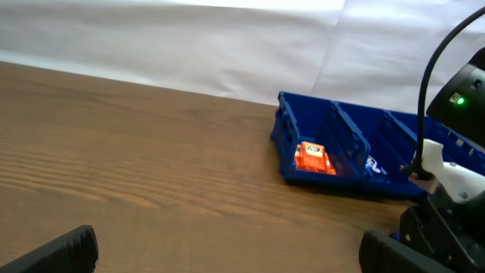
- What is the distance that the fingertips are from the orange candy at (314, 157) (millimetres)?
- 335 millimetres.
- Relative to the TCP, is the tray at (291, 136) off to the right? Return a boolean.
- True
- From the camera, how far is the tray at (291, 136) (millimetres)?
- 380 millimetres.
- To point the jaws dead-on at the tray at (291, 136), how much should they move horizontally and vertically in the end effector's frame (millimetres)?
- Right: 77 millimetres, down: 86 millimetres.
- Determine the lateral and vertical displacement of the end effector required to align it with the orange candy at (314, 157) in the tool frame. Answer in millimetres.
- Right: 117 millimetres, down: 123 millimetres.
